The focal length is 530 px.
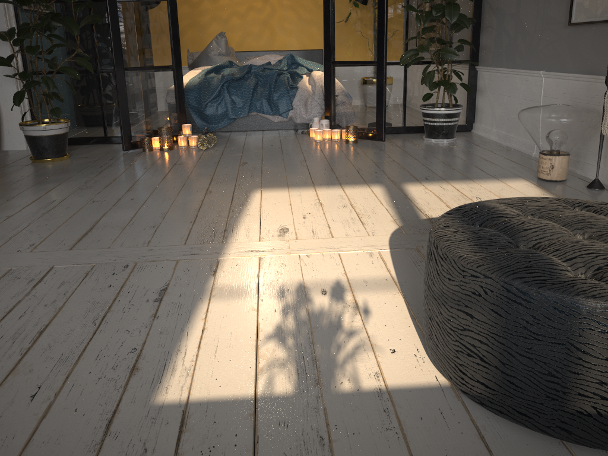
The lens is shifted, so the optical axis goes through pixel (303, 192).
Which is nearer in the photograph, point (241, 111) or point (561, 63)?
point (561, 63)

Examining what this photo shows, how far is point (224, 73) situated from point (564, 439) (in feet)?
15.9

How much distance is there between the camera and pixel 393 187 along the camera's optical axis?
303 centimetres

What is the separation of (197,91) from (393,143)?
6.52ft

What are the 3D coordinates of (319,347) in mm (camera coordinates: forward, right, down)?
(1428, 41, 421)

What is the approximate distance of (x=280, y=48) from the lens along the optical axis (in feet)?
23.5

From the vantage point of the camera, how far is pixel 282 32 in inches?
280

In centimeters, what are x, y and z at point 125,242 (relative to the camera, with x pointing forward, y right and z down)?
(225, -77, 22)

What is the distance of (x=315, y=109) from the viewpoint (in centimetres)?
510

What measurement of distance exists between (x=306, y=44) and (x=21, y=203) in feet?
16.5

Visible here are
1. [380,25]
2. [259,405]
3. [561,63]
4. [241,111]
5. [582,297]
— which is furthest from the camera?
[241,111]

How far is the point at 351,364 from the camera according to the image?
1.34 m

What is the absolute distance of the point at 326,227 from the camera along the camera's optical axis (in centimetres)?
238

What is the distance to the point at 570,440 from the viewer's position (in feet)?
3.39

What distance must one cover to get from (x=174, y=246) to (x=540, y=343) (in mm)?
1548

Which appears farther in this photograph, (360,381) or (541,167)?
(541,167)

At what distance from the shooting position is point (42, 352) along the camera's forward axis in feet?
4.70

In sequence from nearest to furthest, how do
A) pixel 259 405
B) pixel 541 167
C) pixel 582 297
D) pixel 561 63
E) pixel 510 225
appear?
pixel 582 297
pixel 259 405
pixel 510 225
pixel 541 167
pixel 561 63

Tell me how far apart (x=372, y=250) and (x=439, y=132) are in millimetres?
2549

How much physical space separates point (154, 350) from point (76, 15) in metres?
3.53

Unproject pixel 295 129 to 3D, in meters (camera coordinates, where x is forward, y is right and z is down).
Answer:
(5.14, -0.08, -0.61)

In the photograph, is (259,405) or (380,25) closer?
(259,405)

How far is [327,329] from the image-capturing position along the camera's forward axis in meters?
1.51
